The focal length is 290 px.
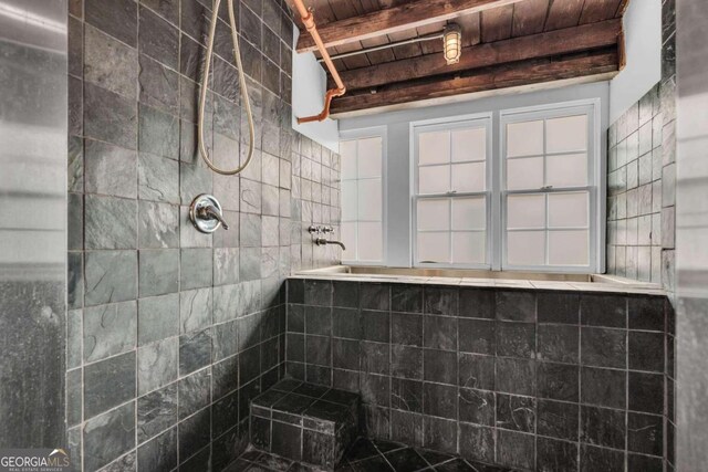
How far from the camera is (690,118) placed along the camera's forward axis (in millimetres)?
409

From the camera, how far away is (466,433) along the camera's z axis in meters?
1.44

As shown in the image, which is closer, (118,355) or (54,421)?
(54,421)

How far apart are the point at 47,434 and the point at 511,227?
2585mm

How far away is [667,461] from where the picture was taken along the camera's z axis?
1.16 m

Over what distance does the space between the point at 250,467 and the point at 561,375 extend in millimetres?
1542

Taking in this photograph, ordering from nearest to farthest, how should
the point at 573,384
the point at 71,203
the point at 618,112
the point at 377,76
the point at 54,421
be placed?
the point at 54,421 < the point at 71,203 < the point at 573,384 < the point at 618,112 < the point at 377,76

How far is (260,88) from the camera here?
5.64ft

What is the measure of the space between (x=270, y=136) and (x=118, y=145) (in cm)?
90

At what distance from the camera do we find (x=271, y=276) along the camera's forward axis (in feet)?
5.79

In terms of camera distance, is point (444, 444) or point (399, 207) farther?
point (399, 207)

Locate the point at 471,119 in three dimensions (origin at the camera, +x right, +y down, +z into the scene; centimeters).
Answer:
(99, -97, 242)

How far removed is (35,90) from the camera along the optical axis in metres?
0.41

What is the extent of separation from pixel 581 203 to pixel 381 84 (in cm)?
182

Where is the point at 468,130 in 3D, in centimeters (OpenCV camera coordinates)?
(97, -89, 245)

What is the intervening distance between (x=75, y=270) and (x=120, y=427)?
1.89 ft

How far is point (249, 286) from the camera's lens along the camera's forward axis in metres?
1.59

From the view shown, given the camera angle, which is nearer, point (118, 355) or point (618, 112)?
point (118, 355)

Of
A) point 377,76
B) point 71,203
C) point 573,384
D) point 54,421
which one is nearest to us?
point 54,421

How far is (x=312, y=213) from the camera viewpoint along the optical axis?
2271 mm

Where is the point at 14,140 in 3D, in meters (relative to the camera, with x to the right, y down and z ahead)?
(-0.47, -0.13, 0.40)

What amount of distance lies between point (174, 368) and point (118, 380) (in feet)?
0.69

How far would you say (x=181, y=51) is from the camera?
124cm
